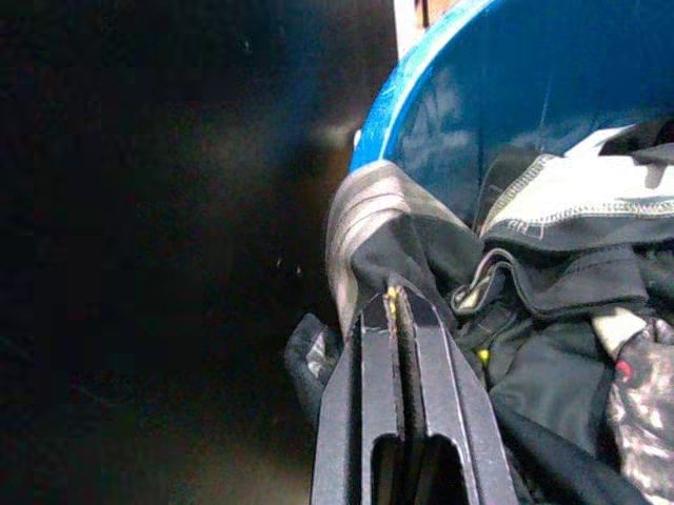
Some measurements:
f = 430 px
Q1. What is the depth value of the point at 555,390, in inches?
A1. about 6.7 in

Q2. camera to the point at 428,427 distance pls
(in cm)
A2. about 6.7 cm

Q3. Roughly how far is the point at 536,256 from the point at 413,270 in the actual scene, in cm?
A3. about 9.6 cm

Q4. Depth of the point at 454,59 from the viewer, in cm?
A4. about 20.3 cm

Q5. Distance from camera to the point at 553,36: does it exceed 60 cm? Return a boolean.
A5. false

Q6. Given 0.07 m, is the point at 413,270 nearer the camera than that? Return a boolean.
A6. false

